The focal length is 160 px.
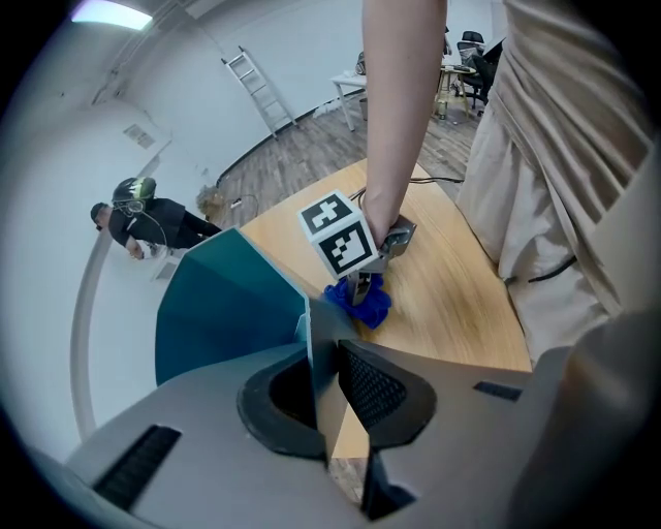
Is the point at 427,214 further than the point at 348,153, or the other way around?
the point at 348,153

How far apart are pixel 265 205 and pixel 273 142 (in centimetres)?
195.4

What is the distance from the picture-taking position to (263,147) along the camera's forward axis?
106.76 inches

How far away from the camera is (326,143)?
1.94 m

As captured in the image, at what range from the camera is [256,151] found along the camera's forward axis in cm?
276.4

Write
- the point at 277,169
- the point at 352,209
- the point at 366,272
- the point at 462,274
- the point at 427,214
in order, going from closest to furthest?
the point at 352,209, the point at 366,272, the point at 462,274, the point at 427,214, the point at 277,169

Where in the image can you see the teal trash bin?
(217, 309)

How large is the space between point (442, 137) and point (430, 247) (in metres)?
2.11

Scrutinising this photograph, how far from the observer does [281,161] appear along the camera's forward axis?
2.18 m

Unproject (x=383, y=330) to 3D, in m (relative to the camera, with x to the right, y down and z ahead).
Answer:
(0.114, 0.143, 0.318)

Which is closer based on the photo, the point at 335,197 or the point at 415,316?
the point at 335,197

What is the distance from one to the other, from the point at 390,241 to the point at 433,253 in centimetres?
18.1

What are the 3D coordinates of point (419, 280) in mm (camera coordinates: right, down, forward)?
(199, 35, 324)

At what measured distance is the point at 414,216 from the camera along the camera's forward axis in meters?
0.38

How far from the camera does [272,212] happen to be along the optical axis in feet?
1.86

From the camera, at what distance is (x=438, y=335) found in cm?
27.5

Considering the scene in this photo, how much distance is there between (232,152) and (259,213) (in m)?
2.29

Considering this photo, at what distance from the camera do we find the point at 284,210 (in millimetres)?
546
